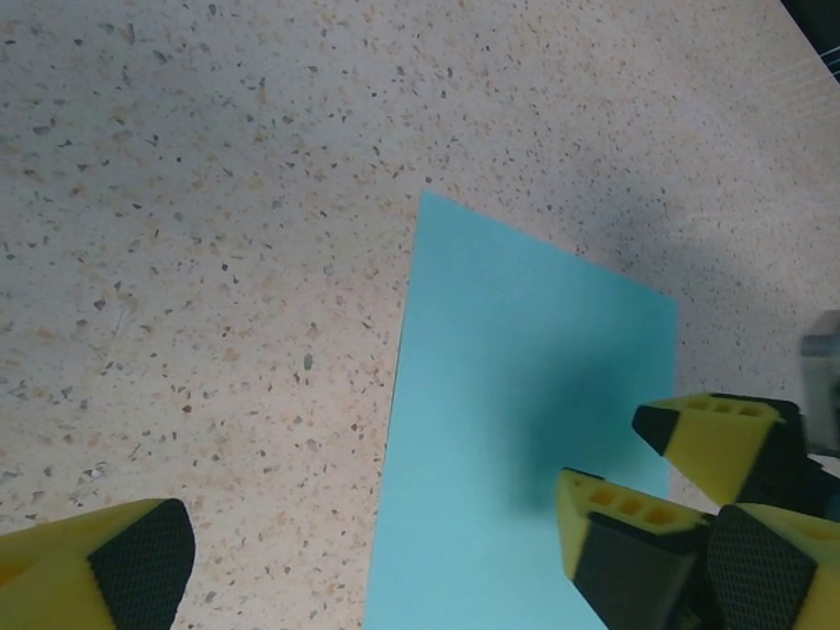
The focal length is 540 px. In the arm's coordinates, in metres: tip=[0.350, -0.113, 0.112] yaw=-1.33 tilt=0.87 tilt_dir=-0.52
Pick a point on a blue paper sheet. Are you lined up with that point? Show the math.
Blue paper sheet: pixel (532, 351)
Where the gripper would land if lowered vertically: (250, 465)
Error right in the image ~ 0.130 m
Error up in the image ~ 0.043 m
Image right, in the arm's axes = (cos(yaw), sin(yaw)) = (cos(-1.33), sin(-1.33)) = (0.238, -0.971)
Image up, in the arm's axes = (-sin(yaw), cos(yaw)) = (0.971, 0.238)
Move = error right * image right + error up * image up = 0.130 * (0.238, -0.971) + 0.043 * (0.971, 0.238) = (0.073, -0.116) m
New position = tip + move = (0.350, -0.113) + (0.073, -0.116) = (0.423, -0.229) m
Length of the move = sqrt(0.073**2 + (-0.116)**2) = 0.137 m
Lined up (within 0.02 m)? 0.137 >= 0.02, so no
